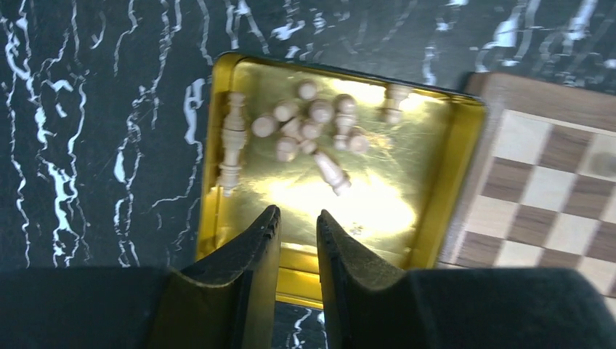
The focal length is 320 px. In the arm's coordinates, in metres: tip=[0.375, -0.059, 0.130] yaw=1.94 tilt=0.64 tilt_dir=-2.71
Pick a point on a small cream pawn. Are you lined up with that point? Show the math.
Small cream pawn: pixel (334, 176)
Where the gripper would land if it went straight down: (305, 168)
Gap right in the image ≈ 0.022 m
Gap up in the image ≈ -0.003 m
Image right, in the arm's axes = (cos(yaw), sin(yaw)) = (cos(1.94), sin(1.94)) = (-0.361, 0.933)
Image up, in the arm's axes = (-sin(yaw), cos(yaw)) = (-0.933, -0.361)
Move = gap right · image right + gap up · image up = 0.022 · (-0.361, 0.933) + (-0.003) · (-0.933, -0.361) = (-0.005, 0.022) m
Goal = tip + move = (0.375, -0.059) + (-0.005, 0.022) = (0.370, -0.037) m
Distance to move = √((-0.005)² + 0.022²) = 0.023 m
Lined up (within 0.02 m)? 0.023 ≥ 0.02, so no
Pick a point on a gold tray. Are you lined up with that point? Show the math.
Gold tray: pixel (394, 210)
Where the gripper would land if it went straight down: (305, 168)
Gap right in the image ≈ 0.073 m
Gap up in the image ≈ -0.035 m
Image right, in the arm's axes = (cos(yaw), sin(yaw)) = (cos(1.94), sin(1.94)) = (-0.361, 0.933)
Image up, in the arm's axes = (-sin(yaw), cos(yaw)) = (-0.933, -0.361)
Move = gap right · image right + gap up · image up = 0.073 · (-0.361, 0.933) + (-0.035) · (-0.933, -0.361) = (0.006, 0.081) m
Goal = tip + move = (0.375, -0.059) + (0.006, 0.081) = (0.381, 0.022) m
Distance to move = √(0.006² + 0.081²) = 0.081 m
Lined up (within 0.02 m)? 0.081 ≥ 0.02, so no
